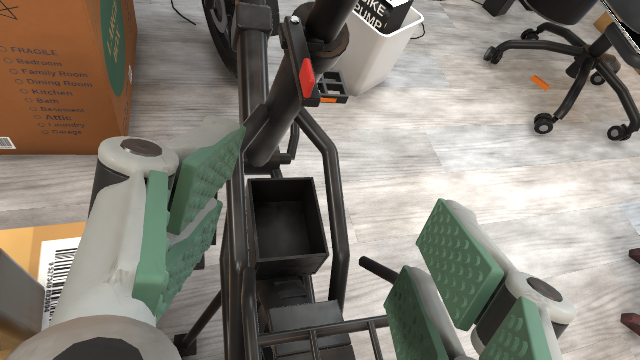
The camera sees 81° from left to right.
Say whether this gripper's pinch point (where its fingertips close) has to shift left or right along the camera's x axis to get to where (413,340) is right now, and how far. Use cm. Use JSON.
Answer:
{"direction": "right", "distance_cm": 3.0}

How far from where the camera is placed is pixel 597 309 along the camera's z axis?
3.360 feet

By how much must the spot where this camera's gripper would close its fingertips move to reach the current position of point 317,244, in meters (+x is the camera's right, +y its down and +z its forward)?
(-0.003, 0.062, 0.355)

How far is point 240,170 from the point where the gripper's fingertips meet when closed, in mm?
331

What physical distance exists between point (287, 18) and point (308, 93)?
0.090 metres

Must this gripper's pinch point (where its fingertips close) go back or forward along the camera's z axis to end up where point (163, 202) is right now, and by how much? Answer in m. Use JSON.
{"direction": "back", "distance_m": 0.061}

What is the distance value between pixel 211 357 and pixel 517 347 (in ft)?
2.495

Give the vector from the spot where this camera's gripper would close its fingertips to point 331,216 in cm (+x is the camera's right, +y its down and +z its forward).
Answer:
(1.5, 2.5, 34.0)

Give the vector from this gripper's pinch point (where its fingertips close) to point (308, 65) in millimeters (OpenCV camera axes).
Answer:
(-8, -99, 130)

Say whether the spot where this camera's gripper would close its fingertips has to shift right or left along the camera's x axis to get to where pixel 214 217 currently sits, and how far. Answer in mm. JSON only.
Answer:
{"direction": "left", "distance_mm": 36}

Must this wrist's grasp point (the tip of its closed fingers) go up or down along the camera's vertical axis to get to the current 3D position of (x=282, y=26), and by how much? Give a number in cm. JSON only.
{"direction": "up", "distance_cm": 15.0}

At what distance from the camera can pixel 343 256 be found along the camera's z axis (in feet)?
1.490

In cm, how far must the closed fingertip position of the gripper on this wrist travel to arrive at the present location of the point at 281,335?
18.9

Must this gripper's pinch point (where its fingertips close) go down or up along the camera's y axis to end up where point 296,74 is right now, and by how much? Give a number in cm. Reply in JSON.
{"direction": "up", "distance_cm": 9.9}

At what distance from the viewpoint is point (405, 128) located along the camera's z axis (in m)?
1.210

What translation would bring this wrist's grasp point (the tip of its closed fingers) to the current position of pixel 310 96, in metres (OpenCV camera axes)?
(-0.006, -0.080, 0.140)

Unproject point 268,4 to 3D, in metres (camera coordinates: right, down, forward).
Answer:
(-0.113, -0.387, 0.827)

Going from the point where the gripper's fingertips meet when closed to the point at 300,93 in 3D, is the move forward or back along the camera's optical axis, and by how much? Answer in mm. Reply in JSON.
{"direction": "forward", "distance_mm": 143}

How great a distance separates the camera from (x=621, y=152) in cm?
146.1
